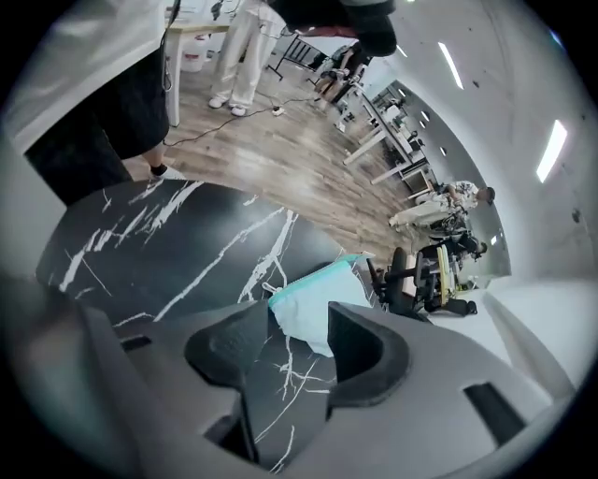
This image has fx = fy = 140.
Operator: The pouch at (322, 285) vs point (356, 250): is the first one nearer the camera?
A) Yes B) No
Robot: A
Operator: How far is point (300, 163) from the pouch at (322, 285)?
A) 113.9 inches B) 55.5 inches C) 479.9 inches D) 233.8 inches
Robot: B
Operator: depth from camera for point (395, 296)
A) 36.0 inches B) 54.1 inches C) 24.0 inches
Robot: A
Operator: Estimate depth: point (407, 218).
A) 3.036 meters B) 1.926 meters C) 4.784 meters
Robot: B
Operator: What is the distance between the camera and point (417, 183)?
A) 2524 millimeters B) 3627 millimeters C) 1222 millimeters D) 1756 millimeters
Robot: B
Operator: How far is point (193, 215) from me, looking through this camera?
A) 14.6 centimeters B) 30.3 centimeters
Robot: A
